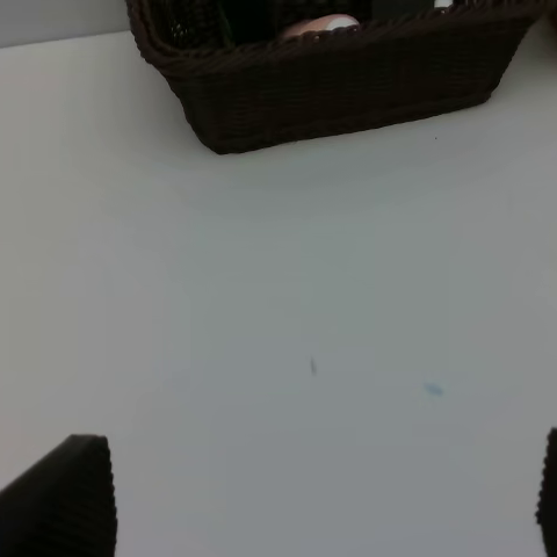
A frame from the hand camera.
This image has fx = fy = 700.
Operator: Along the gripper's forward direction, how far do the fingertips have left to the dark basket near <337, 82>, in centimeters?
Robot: Roughly 38.7 centimeters
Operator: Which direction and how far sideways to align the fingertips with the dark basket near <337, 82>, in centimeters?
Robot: Right by 1.9 centimeters
